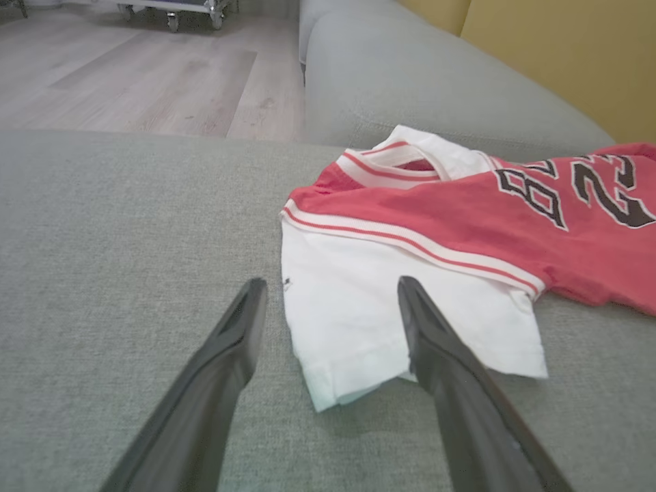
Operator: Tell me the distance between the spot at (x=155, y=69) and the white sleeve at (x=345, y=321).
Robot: Best guess: 1.798 m.
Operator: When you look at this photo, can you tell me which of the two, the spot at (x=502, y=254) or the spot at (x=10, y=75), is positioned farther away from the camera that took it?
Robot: The spot at (x=10, y=75) is more distant.
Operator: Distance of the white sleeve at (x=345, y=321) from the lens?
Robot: The depth is 0.154 m.
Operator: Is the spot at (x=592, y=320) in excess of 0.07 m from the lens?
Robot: Yes
